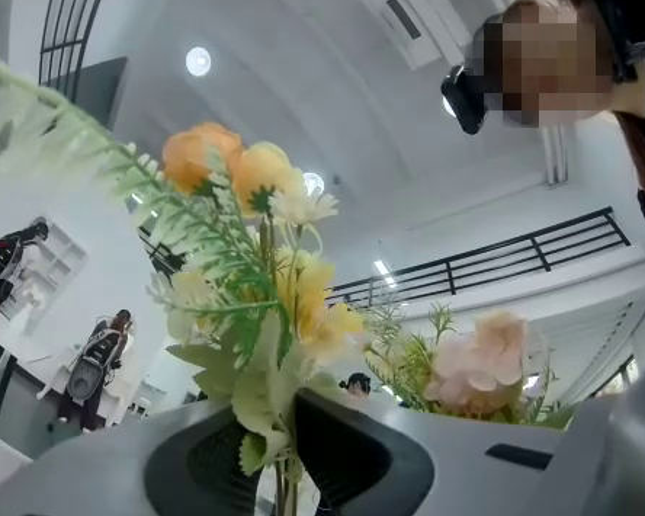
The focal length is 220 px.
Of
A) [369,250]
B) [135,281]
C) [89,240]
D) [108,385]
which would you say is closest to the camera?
[108,385]

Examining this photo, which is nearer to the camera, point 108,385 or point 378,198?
point 108,385

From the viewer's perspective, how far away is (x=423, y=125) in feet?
12.867

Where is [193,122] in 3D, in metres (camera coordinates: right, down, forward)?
(-2.979, -3.450, 4.435)

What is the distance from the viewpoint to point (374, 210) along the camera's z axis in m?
5.460

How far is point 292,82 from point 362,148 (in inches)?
75.84

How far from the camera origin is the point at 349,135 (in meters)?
4.388

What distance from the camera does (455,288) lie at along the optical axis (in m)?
2.875

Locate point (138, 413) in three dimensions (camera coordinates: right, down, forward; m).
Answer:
(-3.679, 3.188, 2.831)

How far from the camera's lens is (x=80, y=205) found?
77.54 inches

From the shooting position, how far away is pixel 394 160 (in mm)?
4539

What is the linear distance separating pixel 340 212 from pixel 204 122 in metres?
4.080

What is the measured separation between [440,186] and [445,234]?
1.275 meters

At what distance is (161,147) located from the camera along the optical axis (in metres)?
4.835

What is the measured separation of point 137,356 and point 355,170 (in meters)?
5.431

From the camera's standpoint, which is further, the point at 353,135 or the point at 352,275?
the point at 352,275

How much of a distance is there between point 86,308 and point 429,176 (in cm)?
649.3

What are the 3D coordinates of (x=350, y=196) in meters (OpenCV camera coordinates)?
(0.703, -1.480, 5.366)

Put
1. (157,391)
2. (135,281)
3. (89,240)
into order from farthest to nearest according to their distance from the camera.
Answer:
(157,391)
(135,281)
(89,240)

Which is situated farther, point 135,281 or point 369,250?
point 369,250

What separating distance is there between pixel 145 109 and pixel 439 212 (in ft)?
25.064

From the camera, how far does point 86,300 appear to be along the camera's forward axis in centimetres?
184.6

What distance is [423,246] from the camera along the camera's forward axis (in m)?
5.777
